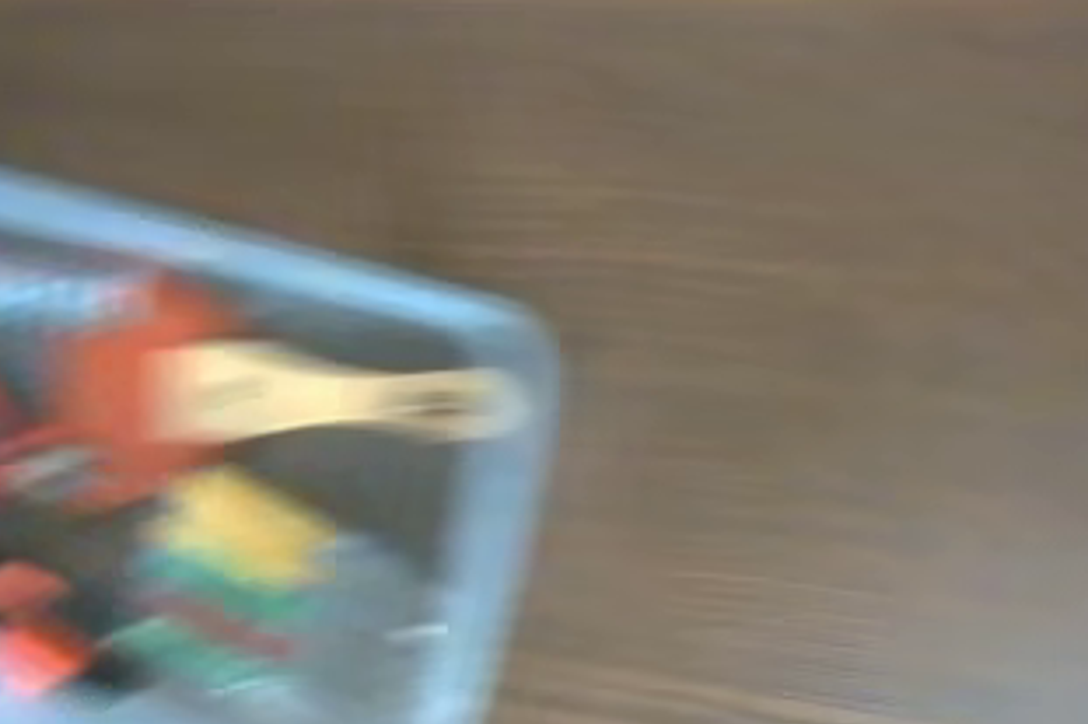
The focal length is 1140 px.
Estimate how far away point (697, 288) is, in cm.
39.9
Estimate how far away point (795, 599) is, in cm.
39.3
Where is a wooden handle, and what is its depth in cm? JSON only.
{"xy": [246, 389], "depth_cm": 41.6}
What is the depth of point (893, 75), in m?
0.387
